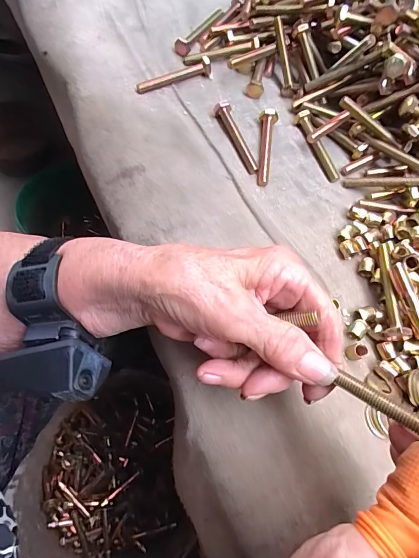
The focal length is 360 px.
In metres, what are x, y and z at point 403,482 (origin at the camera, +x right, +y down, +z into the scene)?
(0.069, 0.072, 0.130)

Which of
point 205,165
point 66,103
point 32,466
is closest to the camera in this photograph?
point 205,165

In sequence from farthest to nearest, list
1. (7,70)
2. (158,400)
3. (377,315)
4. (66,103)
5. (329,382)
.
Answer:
1. (7,70)
2. (158,400)
3. (66,103)
4. (377,315)
5. (329,382)

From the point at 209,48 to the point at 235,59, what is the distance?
3.0cm

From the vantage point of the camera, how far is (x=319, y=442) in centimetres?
20.5

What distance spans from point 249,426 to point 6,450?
26.0cm

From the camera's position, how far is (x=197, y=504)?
25.1 centimetres

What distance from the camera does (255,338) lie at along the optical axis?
0.535 feet

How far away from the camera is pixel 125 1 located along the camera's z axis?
343 millimetres

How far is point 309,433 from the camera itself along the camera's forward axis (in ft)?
0.678

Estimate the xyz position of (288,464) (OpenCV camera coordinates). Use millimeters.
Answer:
(43, 102, 200)

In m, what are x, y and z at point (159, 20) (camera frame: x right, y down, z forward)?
(-0.046, -0.239, 0.337)

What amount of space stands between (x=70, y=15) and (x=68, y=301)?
279 millimetres

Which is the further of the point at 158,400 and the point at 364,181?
the point at 158,400

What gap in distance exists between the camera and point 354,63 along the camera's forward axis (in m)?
0.285

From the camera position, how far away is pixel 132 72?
1.014ft

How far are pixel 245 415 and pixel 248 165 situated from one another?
0.184 m

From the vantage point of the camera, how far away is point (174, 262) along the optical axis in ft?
0.574

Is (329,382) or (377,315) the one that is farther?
(377,315)

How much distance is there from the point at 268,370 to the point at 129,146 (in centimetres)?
19.7

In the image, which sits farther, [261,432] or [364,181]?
[364,181]

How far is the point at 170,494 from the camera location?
50.5cm

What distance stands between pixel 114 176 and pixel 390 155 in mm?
213
